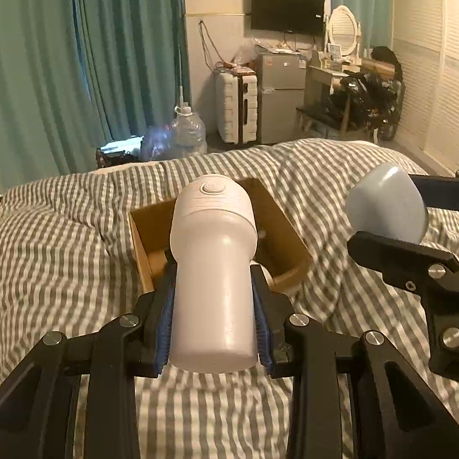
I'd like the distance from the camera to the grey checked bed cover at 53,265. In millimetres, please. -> Approx. 373 mm.
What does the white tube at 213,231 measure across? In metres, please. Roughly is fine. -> Approx. 0.03 m.
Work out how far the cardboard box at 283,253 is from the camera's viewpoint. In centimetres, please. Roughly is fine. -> Approx. 39 cm.
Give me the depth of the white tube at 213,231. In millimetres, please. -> Approx. 108 mm.
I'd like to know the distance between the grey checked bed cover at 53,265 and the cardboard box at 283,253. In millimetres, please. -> Approx. 384 mm.
